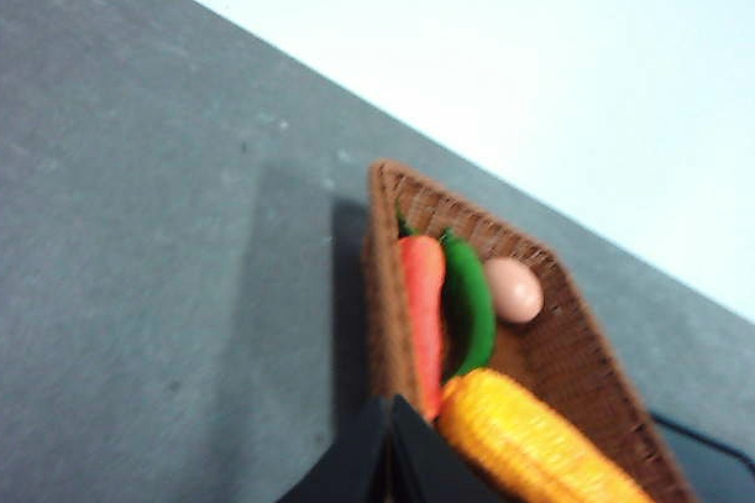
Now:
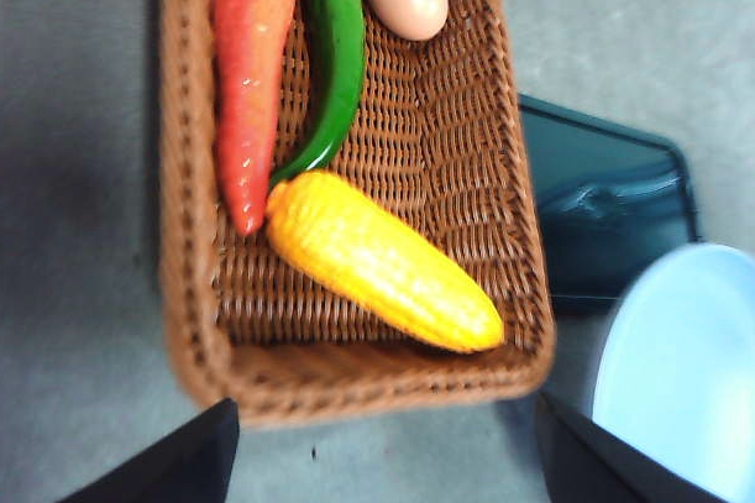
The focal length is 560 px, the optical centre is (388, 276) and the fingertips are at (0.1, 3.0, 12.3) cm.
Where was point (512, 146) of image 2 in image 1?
[622, 387]
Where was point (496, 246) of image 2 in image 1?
[634, 470]
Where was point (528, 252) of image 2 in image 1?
[670, 472]
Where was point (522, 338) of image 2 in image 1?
out of view
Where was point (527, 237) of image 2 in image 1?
[664, 458]
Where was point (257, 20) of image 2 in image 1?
[426, 274]
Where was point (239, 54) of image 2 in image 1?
[414, 293]
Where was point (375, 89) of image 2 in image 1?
[496, 350]
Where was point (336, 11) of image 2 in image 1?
[473, 284]
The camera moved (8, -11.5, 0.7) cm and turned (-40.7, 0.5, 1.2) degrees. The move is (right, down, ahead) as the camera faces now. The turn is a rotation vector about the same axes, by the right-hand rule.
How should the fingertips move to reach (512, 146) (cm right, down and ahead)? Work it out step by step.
Same point in image 1: (622, 387)
Lens distortion: small
Corrected for the turn = (622, 387) rotated by (40.7, -0.5, -1.2) degrees = (644, -46)
Shift in y = -46 - 146 = -192 px
Pixels from centre = -46 - 276 = -322 px
Depth = (focal length * move down - pixels from centre * move ahead) / shift = (560 * (-11.5) - (-322) * 0.7) / (-192) = (-6440 - (-225.4)) / (-192) = -6214.6 / (-192) = 32.4 cm
Right of the camera = (x - centre x) * depth / focal length = (512 - 388) * 32.4 / 560 = 7.2 cm
Down from the camera = (y - centre y) * depth / focal length = (146 - 276) * 32.4 / 560 = -7.5 cm
From the fingertips = (right, down, depth) - fingertips = (7.2, -7.5, 32.4) - (0.1, 3.0, 12.3) = (7.1, -10.5, 20.1) cm
If I closed now, would that point be between the fingertips? no
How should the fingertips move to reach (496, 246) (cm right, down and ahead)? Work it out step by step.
Same point in image 1: (634, 470)
Lens distortion: small
Corrected for the turn = (634, 470) rotated by (40.7, -0.5, -1.2) degrees = (632, 49)
Shift in y = 49 - 246 = -197 px
Pixels from centre = 49 - 276 = -227 px
Depth = (focal length * move down - pixels from centre * move ahead) / shift = (560 * (-11.5) - (-227) * 0.7) / (-197) = (-6440 - (-158.9)) / (-197) = -6281.1 / (-197) = 31.9 cm
Right of the camera = (x - centre x) * depth / focal length = (496 - 388) * 31.9 / 560 = 6.2 cm
Down from the camera = (y - centre y) * depth / focal length = (246 - 276) * 31.9 / 560 = -1.7 cm
From the fingertips = (right, down, depth) - fingertips = (6.2, -1.7, 31.9) - (0.1, 3.0, 12.3) = (6.1, -4.7, 19.6) cm
If I closed now, would that point be between the fingertips? no
